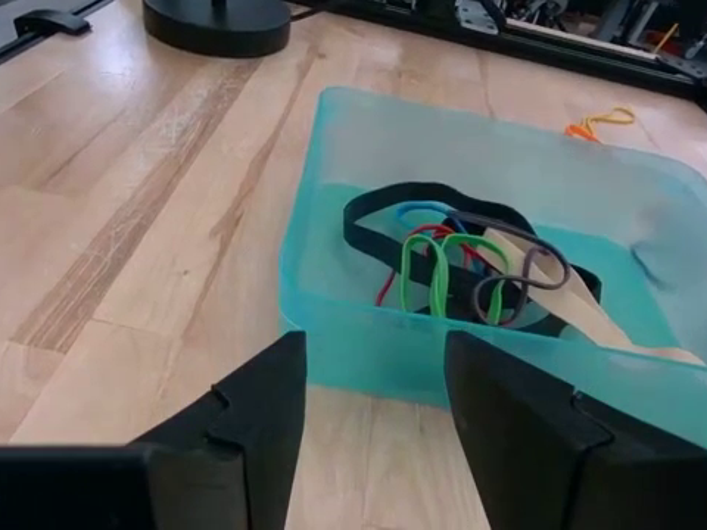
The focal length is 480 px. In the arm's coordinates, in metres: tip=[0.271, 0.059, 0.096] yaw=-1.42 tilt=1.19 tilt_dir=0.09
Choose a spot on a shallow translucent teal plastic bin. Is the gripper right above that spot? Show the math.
Shallow translucent teal plastic bin: at (340, 318)
Spot straight below the gripper: (314, 523)
Offset right in the image ≈ 0.003 m
Offset up in the image ≈ 0.057 m
Image right, in the arm's axes = (cos(yaw), sin(yaw)) = (cos(-1.42), sin(-1.42)) = (0.150, -0.989)
Image up, in the arm's axes = (-sin(yaw), cos(yaw)) = (0.989, 0.150)
Move = offset right * image right + offset up * image up = 0.003 * (0.150, -0.989) + 0.057 * (0.989, 0.150) = (0.057, 0.006) m
Goal = tip + move = (0.271, 0.059) + (0.057, 0.006) = (0.328, 0.065) m
Distance to move = sqrt(0.057^2 + 0.006^2) = 0.057 m
Lined up (within 0.02 m)? 0.057 >= 0.02, so no
